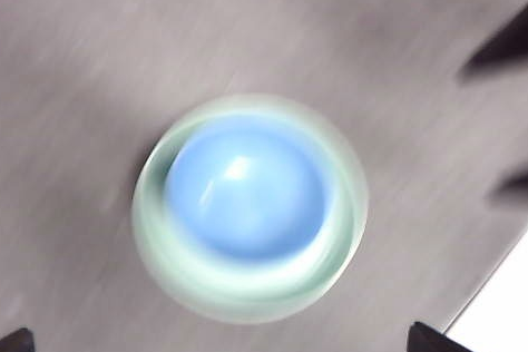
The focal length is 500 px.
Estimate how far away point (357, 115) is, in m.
0.50
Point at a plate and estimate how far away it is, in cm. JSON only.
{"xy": [182, 274], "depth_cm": 45.1}
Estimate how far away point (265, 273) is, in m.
0.46
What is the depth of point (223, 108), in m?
0.50
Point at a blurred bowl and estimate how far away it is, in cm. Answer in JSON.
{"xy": [245, 193], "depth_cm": 47.3}
